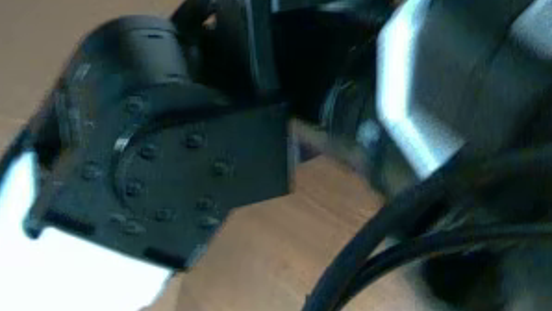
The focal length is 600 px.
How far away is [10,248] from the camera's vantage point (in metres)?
0.195

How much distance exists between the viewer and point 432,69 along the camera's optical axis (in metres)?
0.109

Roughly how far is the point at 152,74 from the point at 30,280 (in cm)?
7.9

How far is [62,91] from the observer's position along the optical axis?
0.218 m

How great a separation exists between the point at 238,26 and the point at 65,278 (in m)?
0.100

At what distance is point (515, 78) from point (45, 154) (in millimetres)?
168

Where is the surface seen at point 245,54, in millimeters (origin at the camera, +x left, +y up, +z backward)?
(9, 32, -194)

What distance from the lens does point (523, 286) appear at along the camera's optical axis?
0.123 m

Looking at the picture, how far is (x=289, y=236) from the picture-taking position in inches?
28.36

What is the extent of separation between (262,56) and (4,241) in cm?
10.5

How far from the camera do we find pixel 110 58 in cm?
20.5

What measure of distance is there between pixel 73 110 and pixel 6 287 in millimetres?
63

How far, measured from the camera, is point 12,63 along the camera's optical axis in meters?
0.827

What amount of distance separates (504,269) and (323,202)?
54.5cm

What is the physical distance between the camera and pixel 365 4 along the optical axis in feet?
0.624

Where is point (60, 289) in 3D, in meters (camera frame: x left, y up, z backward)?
(0.072, -0.045, -0.200)

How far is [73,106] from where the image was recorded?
0.660ft

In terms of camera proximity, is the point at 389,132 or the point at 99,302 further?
the point at 99,302

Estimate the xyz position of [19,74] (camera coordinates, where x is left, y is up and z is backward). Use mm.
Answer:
(350, 109, -834)
